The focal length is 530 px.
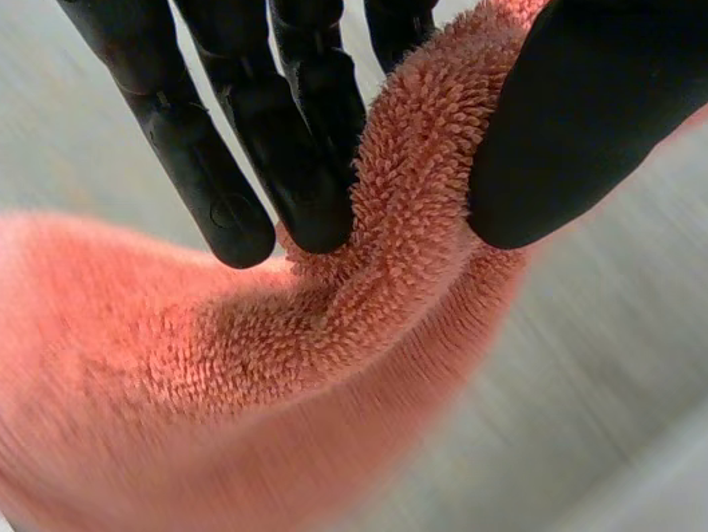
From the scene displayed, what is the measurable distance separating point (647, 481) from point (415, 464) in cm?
25.1

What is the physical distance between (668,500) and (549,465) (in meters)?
0.133

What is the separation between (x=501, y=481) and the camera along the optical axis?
55.2 centimetres

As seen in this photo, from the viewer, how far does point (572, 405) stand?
0.563 m

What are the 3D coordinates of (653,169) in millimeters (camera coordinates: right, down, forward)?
(359, -115, 605)

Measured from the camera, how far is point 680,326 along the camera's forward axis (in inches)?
22.64

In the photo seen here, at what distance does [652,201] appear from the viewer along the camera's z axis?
1.962 feet

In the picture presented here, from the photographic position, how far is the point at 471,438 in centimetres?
55.9

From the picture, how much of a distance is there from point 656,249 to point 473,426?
0.969 ft

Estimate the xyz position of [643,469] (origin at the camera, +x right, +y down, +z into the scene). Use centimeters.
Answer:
(31.2, 22.0, 55.1)

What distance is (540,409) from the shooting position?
0.563m

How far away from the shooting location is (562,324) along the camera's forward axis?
0.577 m

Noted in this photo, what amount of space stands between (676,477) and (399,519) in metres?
0.303

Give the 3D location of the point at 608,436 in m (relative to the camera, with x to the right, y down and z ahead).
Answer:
(0.277, 0.185, 0.557)

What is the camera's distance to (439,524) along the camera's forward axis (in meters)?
0.545

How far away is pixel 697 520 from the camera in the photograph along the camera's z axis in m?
0.513

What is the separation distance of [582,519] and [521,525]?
0.067 metres

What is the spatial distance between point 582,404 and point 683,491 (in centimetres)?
13.9
